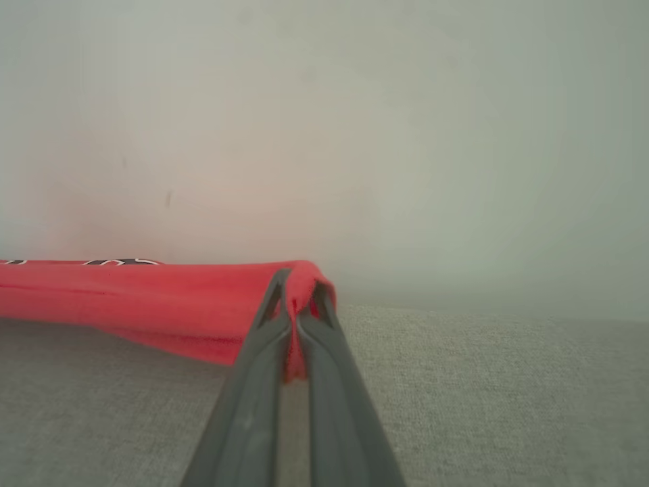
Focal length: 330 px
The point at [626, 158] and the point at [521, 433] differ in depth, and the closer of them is the point at [521, 433].
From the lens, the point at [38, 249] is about 345 millimeters away.
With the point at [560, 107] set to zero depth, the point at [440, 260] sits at 73 millimeters.
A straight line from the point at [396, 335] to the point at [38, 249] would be 396 millimeters long.
